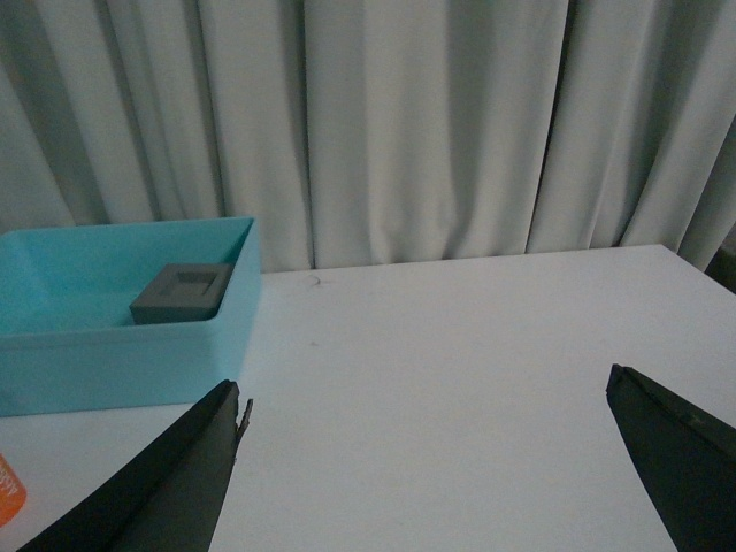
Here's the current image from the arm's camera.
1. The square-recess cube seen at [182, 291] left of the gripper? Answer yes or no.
Yes
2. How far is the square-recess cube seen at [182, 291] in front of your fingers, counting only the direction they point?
Around 344 millimeters
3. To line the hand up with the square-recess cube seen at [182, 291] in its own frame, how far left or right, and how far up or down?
Left 210 millimeters / down 186 millimeters
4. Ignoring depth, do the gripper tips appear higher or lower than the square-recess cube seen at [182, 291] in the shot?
Lower
